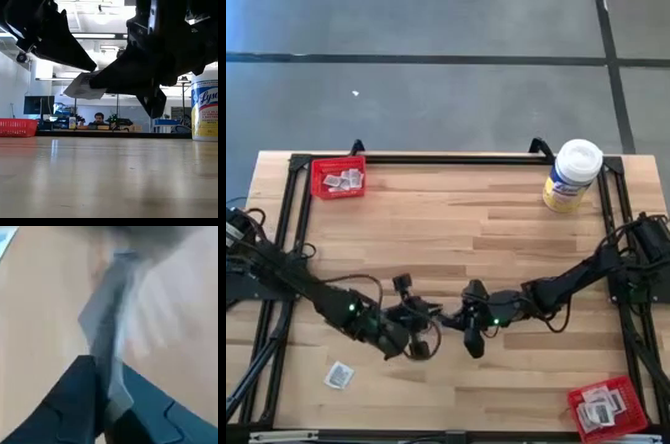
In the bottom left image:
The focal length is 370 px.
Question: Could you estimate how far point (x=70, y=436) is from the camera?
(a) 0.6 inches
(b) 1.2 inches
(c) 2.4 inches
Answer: (c)

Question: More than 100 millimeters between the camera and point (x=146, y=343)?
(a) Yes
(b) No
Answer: (a)

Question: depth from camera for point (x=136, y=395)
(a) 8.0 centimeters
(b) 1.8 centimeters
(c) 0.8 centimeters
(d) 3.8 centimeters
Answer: (a)

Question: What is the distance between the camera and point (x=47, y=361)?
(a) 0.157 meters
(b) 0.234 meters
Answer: (b)

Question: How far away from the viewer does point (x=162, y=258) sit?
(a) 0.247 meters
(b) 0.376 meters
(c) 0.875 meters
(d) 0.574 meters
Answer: (a)

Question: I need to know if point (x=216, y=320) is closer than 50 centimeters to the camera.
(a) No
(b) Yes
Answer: (b)

